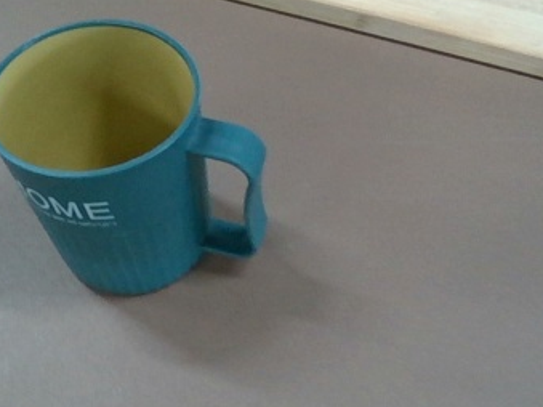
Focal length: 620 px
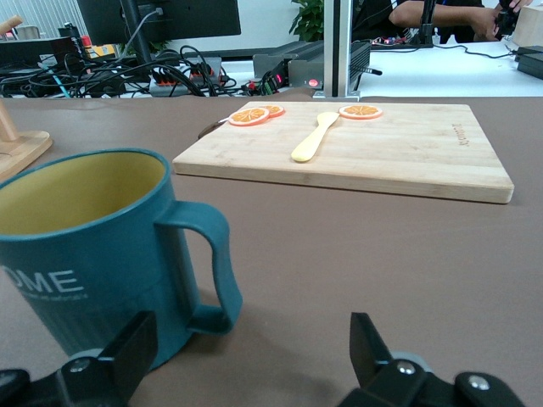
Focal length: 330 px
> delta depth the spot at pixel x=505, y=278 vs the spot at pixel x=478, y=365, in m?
0.046 m.
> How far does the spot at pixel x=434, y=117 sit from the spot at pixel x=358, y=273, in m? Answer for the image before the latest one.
0.113 m.
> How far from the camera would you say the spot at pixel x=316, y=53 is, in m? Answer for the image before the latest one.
0.388 m.
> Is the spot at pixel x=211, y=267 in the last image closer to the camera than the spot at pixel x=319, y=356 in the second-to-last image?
Yes.
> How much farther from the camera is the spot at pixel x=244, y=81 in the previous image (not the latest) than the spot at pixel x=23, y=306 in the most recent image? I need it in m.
0.156 m.
